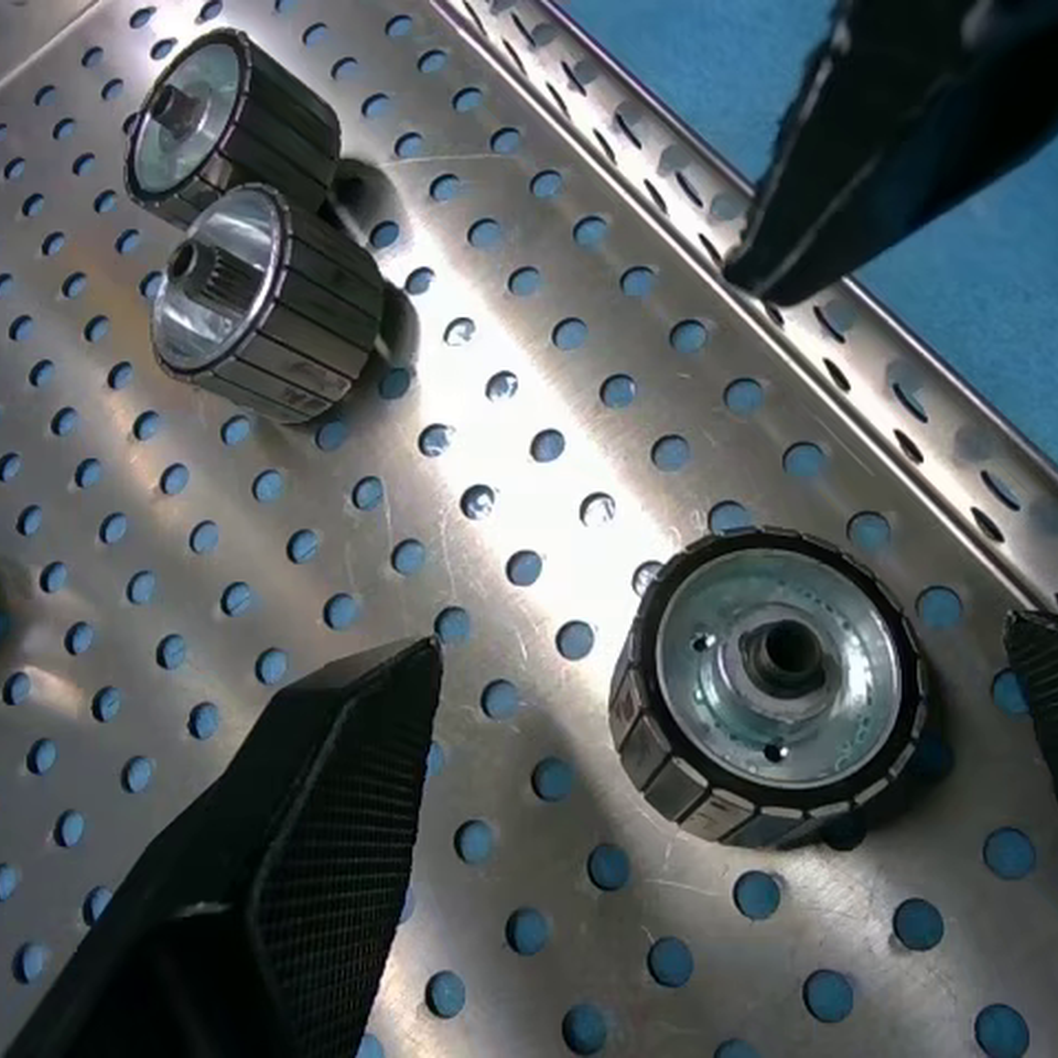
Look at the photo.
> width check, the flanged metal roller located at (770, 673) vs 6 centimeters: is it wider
No.
